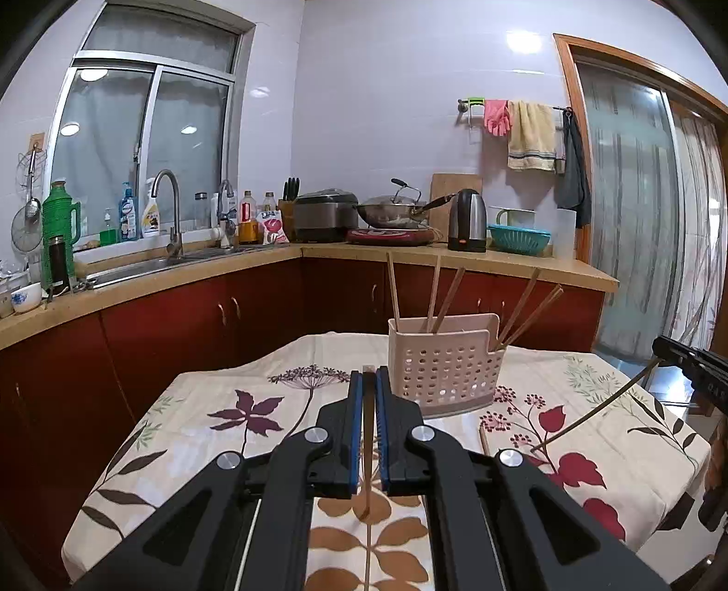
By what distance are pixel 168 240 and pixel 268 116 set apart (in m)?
0.983

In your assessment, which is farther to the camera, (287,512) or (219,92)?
(219,92)

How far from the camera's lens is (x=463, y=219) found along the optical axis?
921 mm

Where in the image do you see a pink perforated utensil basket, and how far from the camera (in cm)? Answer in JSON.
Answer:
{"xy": [441, 367], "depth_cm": 38.0}

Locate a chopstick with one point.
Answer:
[366,462]

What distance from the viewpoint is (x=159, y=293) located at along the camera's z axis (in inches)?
23.28

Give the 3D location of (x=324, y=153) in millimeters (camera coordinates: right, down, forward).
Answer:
(-240, -870, 1574)

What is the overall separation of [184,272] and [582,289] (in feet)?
3.684

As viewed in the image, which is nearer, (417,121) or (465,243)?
(465,243)

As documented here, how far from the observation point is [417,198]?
1059 mm

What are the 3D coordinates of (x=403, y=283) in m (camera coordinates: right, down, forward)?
(0.129, -0.041, 0.924)

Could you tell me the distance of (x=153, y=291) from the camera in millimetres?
567

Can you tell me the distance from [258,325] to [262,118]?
1303mm

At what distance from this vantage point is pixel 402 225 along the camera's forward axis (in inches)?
44.05

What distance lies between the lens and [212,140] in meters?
1.321

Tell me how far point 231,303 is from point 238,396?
44.8 cm

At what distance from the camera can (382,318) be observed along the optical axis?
99.3 centimetres

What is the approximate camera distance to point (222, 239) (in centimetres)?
123.8

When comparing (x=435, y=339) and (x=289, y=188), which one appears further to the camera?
(x=289, y=188)
